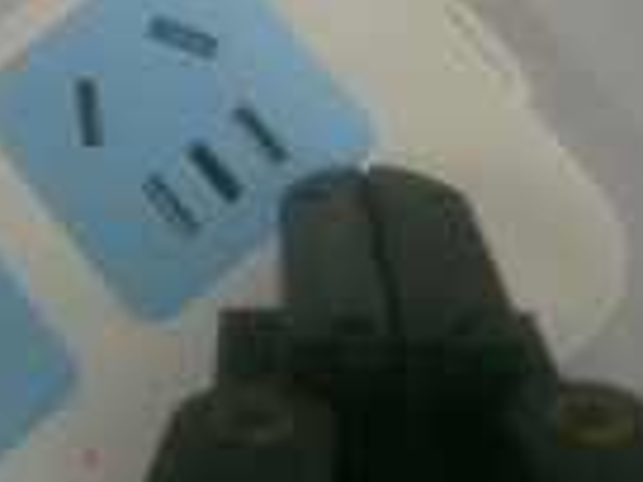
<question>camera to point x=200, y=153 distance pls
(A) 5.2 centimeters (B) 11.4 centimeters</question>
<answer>(B)</answer>
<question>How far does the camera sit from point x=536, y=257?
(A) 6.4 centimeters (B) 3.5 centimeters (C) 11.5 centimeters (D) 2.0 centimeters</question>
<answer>(C)</answer>
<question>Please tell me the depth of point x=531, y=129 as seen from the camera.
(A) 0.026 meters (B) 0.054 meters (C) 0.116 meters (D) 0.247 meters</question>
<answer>(C)</answer>
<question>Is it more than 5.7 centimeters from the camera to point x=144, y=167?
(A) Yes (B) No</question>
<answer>(A)</answer>
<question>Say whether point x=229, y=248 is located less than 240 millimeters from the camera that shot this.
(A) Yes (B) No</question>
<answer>(A)</answer>
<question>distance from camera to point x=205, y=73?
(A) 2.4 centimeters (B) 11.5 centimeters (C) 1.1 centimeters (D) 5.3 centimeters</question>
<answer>(B)</answer>
